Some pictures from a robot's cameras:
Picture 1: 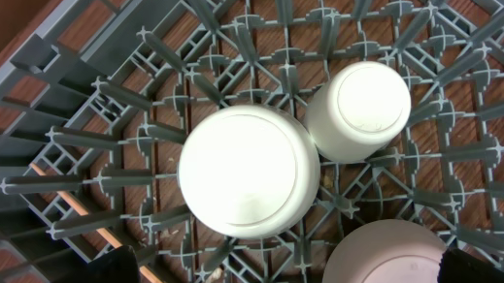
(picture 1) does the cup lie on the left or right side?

right

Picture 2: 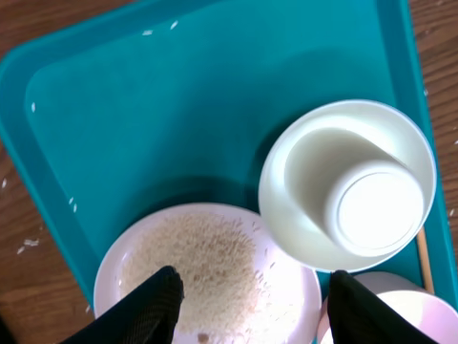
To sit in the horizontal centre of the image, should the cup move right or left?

left

